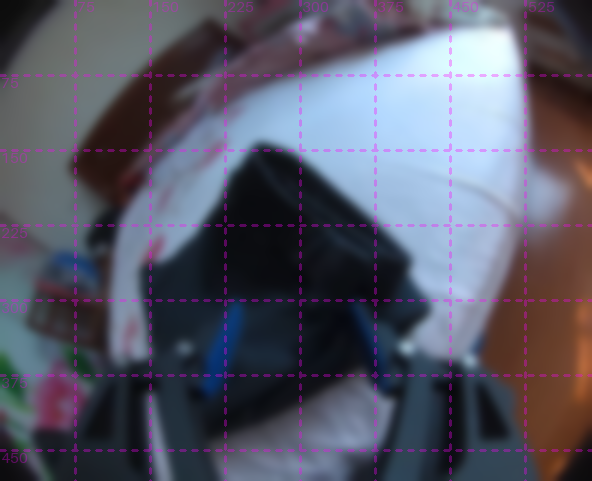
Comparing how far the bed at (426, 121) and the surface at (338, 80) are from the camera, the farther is the surface at (338, 80).
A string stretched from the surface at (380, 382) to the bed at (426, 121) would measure 27.7cm.
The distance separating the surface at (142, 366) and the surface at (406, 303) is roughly 14.0cm.
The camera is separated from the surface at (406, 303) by 12.6cm.
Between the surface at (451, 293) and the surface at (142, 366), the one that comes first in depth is the surface at (142, 366).
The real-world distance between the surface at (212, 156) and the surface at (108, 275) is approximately 98.8cm.
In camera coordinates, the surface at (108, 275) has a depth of 95.4cm.
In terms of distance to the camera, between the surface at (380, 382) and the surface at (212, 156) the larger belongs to the surface at (212, 156).
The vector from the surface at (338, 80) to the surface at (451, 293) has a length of 45.9cm.
